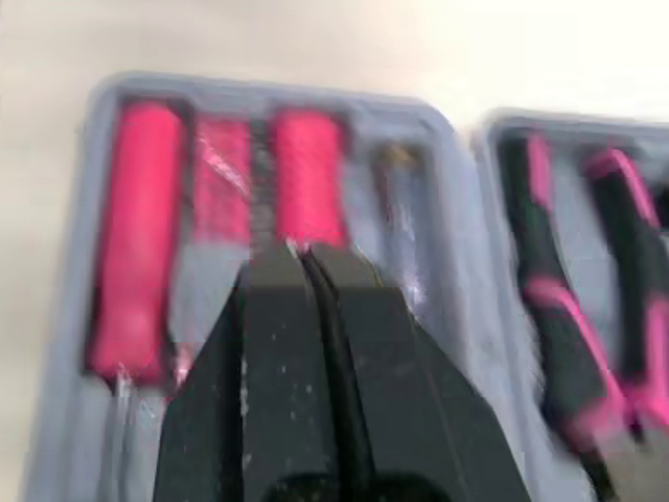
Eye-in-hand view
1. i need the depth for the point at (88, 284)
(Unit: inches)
7 inches
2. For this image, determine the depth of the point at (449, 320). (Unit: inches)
8 inches
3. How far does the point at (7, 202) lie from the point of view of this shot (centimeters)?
20 centimeters
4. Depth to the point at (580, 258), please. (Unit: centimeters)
22 centimeters
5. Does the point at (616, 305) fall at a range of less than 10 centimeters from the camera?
No
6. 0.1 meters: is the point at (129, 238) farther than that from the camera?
Yes
